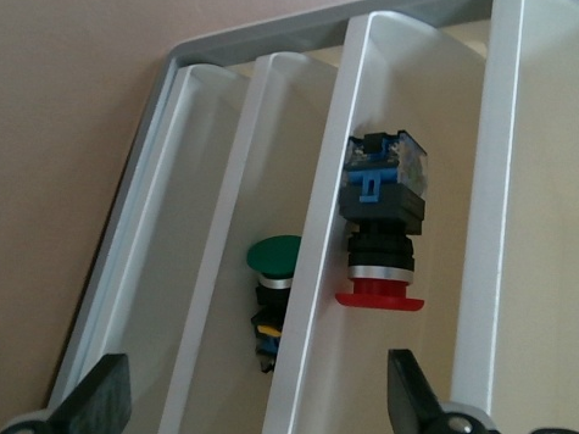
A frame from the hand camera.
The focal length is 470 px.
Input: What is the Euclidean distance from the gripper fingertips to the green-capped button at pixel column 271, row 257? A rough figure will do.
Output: ~0.10 metres
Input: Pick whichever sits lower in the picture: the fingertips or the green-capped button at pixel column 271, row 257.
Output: the fingertips
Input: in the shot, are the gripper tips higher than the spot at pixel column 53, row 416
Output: yes
